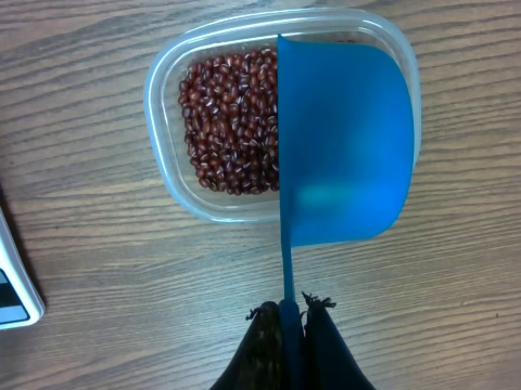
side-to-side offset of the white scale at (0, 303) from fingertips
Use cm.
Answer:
Left by 24.7 cm
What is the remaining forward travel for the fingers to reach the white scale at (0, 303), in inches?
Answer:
~5.8 in
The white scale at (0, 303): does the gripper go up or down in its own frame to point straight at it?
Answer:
Down
